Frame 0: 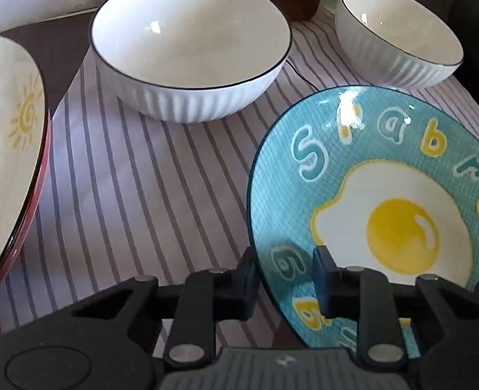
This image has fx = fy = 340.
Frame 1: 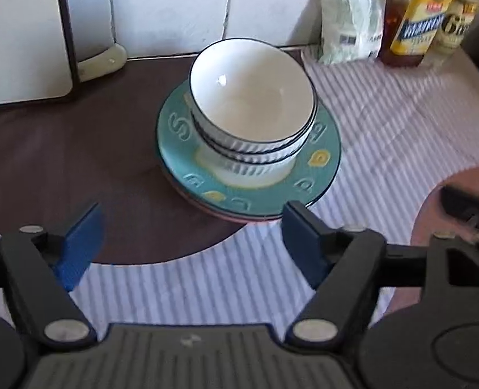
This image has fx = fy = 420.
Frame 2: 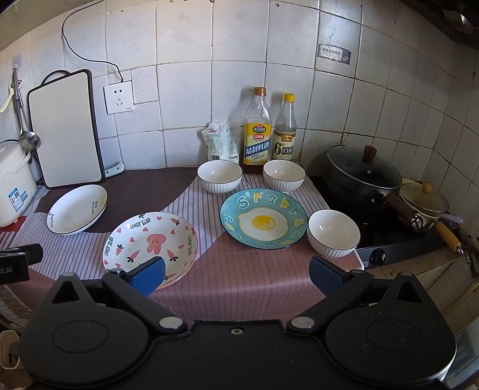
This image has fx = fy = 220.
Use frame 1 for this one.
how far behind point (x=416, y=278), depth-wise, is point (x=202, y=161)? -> 35.8 cm
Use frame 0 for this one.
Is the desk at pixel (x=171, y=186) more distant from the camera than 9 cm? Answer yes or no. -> yes
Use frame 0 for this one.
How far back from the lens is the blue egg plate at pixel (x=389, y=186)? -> 20.8 cm
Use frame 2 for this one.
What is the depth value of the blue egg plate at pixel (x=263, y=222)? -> 51.6 cm
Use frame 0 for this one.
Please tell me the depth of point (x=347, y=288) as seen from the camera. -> 10.2 cm
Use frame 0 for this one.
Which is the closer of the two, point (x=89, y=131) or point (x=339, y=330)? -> point (x=339, y=330)
